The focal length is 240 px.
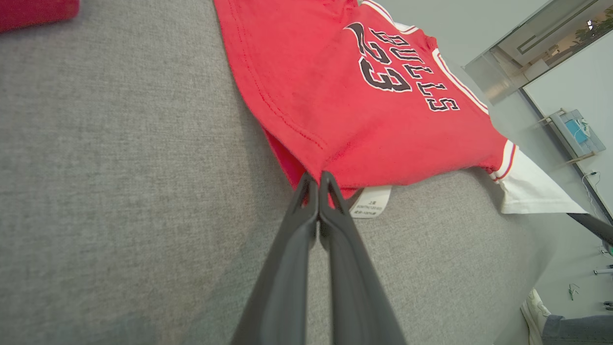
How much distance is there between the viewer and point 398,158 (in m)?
0.18

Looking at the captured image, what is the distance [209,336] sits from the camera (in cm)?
9.9

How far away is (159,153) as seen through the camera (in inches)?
4.40

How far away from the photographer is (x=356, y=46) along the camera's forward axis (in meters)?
0.23

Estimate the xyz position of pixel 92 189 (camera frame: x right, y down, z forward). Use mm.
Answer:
(-85, 7, 93)

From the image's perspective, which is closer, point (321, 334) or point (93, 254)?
point (93, 254)

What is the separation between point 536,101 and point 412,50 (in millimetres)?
3916

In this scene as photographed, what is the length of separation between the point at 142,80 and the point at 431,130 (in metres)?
0.23

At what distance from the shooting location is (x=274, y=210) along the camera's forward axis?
0.439 feet

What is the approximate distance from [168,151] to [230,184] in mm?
33

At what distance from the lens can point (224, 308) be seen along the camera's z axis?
105mm

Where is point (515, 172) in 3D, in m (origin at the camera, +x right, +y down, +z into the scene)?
(0.246, 0.000, 0.273)

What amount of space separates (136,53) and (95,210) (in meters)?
0.09

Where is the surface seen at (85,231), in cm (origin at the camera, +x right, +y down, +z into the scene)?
(-8.3, 2.2, 8.8)

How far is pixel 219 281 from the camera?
108 millimetres

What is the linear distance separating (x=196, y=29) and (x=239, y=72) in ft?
0.14

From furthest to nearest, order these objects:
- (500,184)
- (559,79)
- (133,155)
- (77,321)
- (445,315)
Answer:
1. (559,79)
2. (500,184)
3. (445,315)
4. (133,155)
5. (77,321)

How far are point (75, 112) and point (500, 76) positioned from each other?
156.31 inches

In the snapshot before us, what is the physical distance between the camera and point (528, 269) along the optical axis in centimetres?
28.3

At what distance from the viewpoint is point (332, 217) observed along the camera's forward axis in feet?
0.27

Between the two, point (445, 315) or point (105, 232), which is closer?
point (105, 232)

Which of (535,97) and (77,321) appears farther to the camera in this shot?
(535,97)

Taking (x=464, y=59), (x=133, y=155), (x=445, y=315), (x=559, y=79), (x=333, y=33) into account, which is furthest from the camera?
(x=559, y=79)
